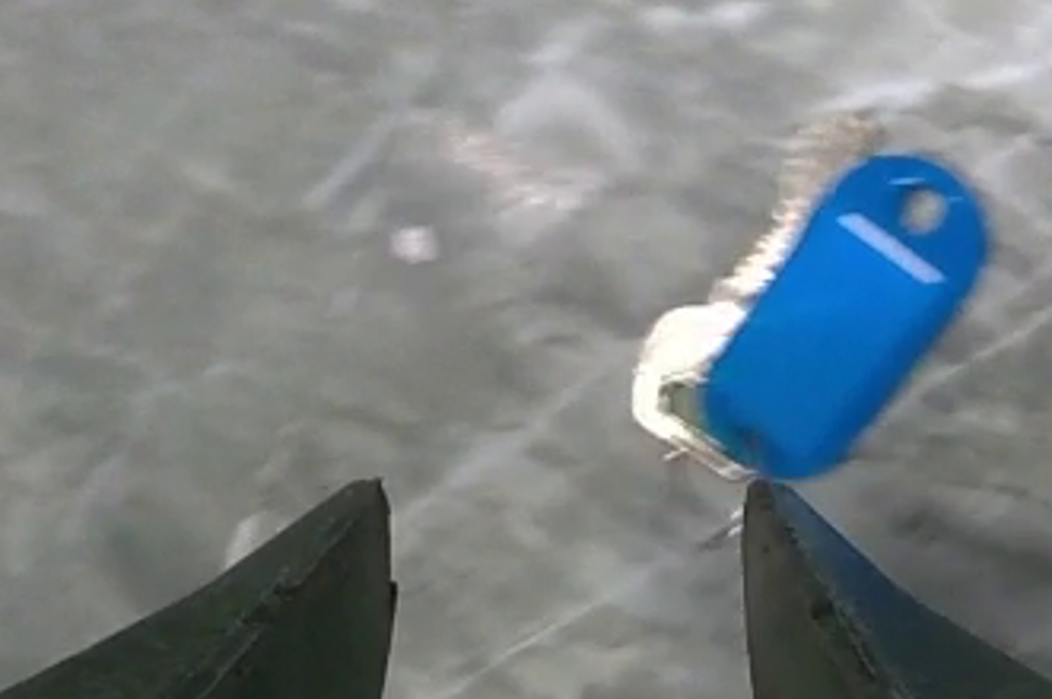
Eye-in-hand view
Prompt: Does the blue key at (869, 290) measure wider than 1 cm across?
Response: Yep.

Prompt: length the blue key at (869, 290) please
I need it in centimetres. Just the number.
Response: 4.8

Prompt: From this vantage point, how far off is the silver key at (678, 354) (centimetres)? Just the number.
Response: 18.2

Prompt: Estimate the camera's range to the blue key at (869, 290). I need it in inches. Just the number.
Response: 6.4

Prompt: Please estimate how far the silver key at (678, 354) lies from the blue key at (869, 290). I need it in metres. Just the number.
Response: 0.032

